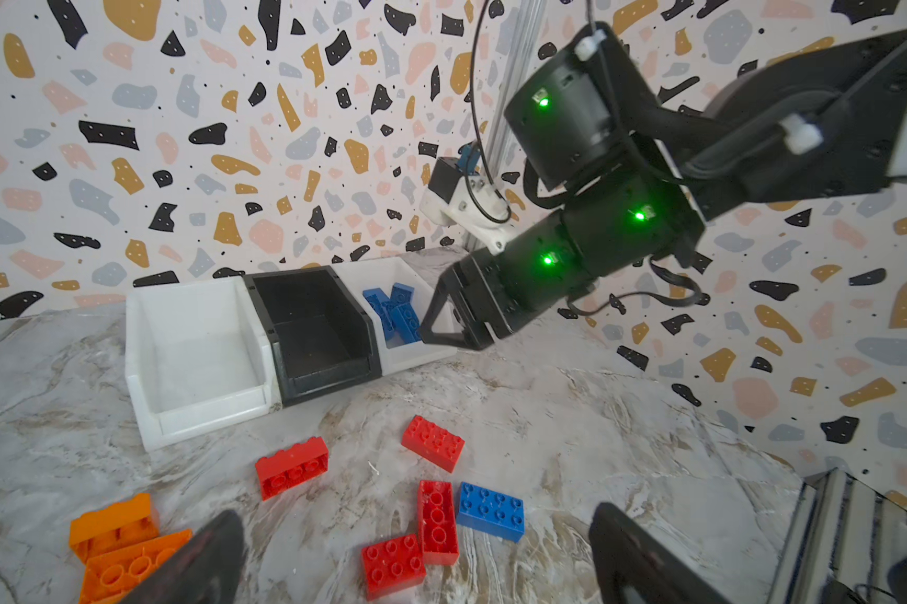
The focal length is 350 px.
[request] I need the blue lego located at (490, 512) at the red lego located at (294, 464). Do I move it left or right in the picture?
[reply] Left
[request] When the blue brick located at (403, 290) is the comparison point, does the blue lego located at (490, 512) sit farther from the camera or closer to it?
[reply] Closer
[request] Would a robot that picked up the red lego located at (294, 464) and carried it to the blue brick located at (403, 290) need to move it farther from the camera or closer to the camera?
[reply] Farther
